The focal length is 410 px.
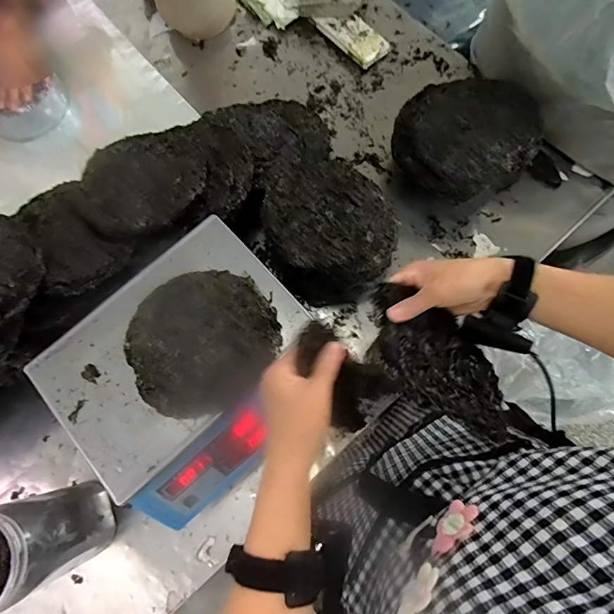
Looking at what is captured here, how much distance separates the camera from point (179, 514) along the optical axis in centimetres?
56.9

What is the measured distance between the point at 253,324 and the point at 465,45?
94.9cm

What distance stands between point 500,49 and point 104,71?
100.7 centimetres

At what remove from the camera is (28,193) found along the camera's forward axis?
2.907 ft

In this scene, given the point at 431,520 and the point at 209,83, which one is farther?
the point at 209,83

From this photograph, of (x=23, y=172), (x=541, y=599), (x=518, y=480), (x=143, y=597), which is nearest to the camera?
(x=541, y=599)

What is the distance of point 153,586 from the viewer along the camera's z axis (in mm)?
653

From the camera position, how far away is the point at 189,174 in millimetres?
631

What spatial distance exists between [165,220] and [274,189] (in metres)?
0.179

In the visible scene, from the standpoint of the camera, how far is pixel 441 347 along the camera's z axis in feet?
1.348

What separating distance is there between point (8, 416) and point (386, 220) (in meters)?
0.751

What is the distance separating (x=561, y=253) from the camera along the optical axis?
47.89 inches

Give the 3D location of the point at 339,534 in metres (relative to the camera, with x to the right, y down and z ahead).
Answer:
(0.028, 0.201, 0.359)

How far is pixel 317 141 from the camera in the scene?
0.788 metres

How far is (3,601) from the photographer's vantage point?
1.516 feet

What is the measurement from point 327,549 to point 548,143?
0.854 m

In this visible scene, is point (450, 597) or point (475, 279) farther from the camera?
point (475, 279)

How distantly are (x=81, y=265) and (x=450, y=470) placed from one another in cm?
53.4

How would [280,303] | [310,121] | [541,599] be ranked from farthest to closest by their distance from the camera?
[310,121] > [280,303] > [541,599]

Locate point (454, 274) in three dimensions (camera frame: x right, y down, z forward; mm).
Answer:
(146, -32, 403)

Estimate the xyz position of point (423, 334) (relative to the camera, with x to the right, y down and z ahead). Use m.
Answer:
(0.119, 0.028, 0.415)

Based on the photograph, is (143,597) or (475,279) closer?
(475,279)

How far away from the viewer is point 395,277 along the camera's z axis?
0.434 m
